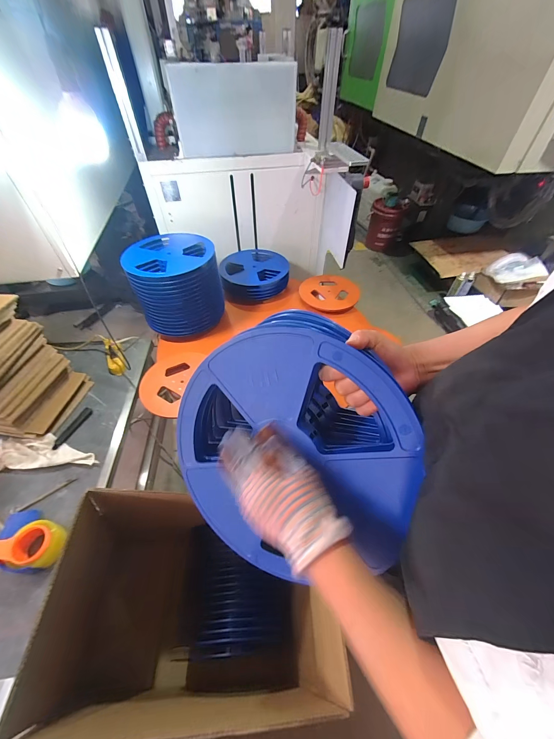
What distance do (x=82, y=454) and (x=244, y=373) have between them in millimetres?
779

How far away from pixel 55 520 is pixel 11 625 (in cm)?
20.9

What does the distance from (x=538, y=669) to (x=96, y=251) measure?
2.161 m

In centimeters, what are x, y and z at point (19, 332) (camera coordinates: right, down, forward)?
(-74.0, -10.6, 81.3)

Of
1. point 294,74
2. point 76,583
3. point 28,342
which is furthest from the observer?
point 294,74

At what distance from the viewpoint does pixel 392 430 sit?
0.299 meters

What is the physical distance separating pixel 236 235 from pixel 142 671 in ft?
5.240

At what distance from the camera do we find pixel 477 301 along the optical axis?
187.6cm

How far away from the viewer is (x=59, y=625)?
1.915 ft

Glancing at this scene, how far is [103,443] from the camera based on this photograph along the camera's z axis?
885 mm

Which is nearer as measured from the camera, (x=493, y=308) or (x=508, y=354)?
(x=508, y=354)

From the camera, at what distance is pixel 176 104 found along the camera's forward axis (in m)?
1.113

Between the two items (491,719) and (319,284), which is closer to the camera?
(491,719)

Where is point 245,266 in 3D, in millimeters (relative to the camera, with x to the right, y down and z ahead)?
(-144, -464, 1277)

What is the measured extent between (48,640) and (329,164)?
5.016 ft

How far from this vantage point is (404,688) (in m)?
0.215

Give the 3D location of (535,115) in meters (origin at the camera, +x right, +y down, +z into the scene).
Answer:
(1.302, -1.281, 1.424)

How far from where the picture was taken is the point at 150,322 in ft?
3.475

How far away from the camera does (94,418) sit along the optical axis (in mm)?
939

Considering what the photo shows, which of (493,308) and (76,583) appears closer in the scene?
(76,583)

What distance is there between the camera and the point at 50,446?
2.833 ft

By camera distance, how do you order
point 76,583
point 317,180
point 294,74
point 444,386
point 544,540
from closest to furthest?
point 544,540
point 444,386
point 76,583
point 294,74
point 317,180

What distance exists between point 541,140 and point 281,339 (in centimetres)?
217.5
